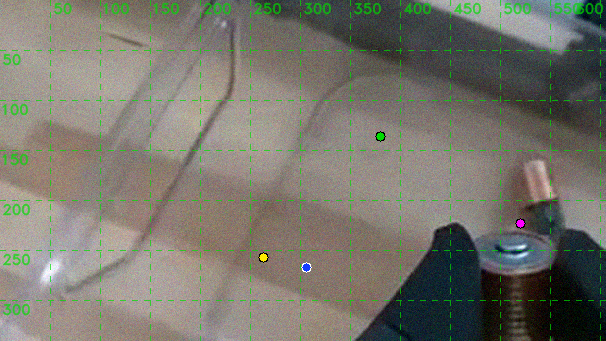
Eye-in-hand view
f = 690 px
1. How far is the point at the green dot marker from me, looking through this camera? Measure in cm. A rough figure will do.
27
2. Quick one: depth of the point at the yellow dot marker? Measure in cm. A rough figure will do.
27
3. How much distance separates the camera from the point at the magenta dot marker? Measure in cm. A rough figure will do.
26
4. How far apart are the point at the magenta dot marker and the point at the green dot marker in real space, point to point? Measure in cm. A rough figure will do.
6
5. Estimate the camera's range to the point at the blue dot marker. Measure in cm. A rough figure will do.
26
